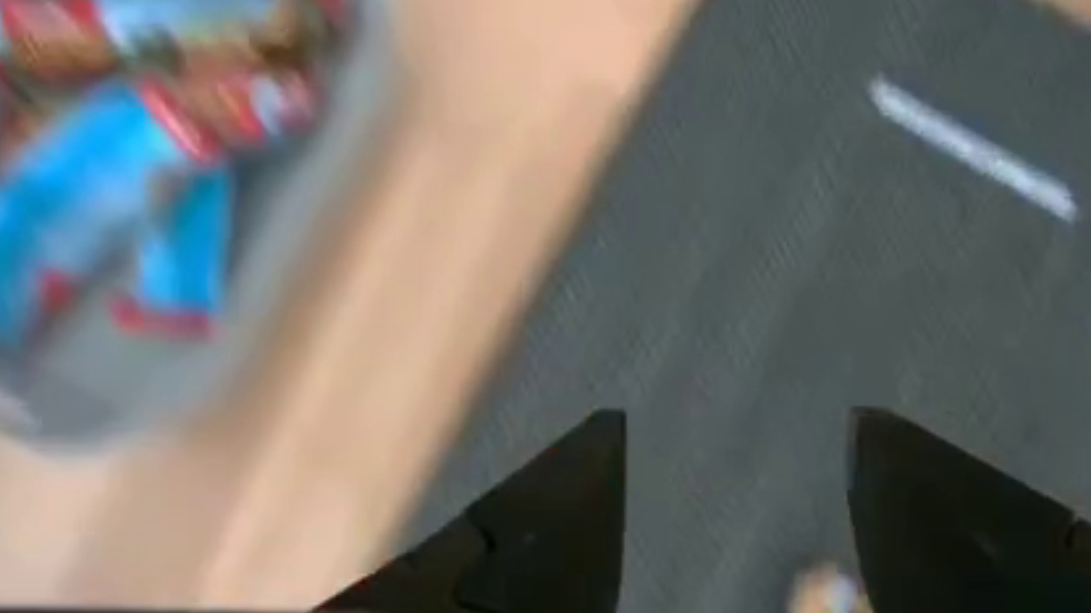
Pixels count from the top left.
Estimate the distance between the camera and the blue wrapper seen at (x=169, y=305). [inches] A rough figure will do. Approx. 12 in
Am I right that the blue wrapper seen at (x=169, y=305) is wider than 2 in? No
